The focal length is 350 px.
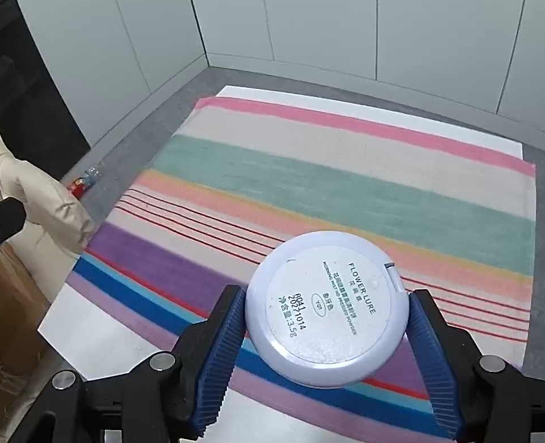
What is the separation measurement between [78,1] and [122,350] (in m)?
1.232

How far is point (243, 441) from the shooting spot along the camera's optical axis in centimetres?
28.7

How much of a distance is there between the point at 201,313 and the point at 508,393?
350mm

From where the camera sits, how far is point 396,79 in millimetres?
1148

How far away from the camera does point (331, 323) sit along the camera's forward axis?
0.105m

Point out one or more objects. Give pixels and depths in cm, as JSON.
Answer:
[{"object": "rug", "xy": [339, 188], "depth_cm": 44.3}]

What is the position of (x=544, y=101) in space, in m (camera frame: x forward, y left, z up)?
(0.836, -0.877, 0.391)

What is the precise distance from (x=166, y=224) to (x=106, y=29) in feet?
3.664

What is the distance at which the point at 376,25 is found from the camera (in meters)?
1.019

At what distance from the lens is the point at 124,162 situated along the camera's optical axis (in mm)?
1319

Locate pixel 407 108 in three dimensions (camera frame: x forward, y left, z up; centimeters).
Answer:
(120.0, -50.1, 42.9)

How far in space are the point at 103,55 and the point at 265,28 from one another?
67.8 cm

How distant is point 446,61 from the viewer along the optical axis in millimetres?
972

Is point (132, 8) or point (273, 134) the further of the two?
point (132, 8)

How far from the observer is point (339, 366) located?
9.8 cm

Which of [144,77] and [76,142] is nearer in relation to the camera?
[76,142]

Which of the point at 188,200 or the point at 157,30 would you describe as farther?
the point at 157,30

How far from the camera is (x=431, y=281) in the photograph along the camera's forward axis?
1.126 ft
